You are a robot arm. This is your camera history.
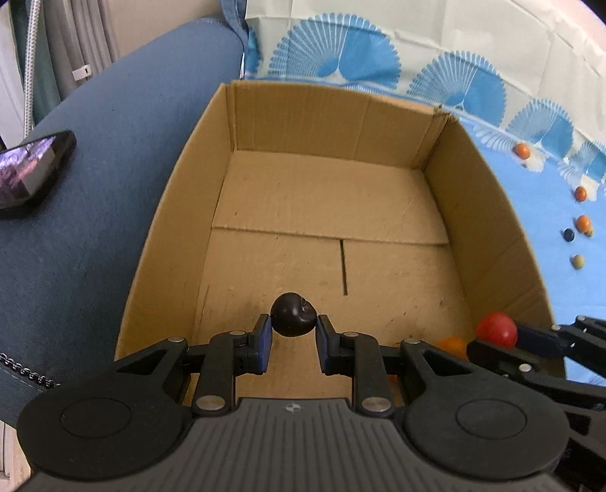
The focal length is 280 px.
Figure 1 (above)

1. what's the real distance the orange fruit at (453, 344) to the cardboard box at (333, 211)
Around 18.7 centimetres.
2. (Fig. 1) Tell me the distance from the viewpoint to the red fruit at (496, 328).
Around 14.2 centimetres.
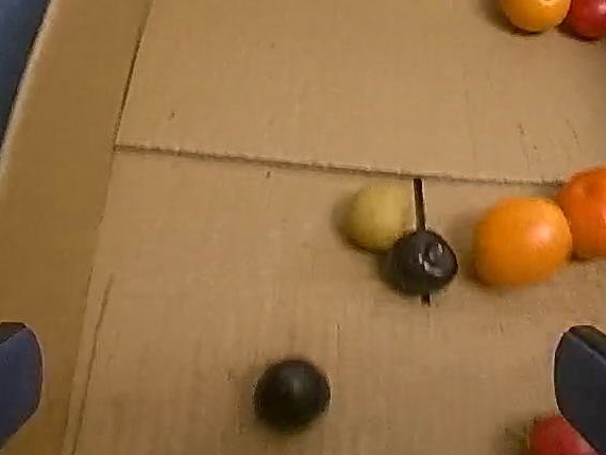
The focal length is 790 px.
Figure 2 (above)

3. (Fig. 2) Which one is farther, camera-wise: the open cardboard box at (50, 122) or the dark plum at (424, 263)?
The dark plum.
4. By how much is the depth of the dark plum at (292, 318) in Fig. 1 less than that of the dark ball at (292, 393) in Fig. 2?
11.2 centimetres.
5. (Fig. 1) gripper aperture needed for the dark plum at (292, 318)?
Around 2.6 centimetres.
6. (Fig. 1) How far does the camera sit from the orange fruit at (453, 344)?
Around 20.2 centimetres.
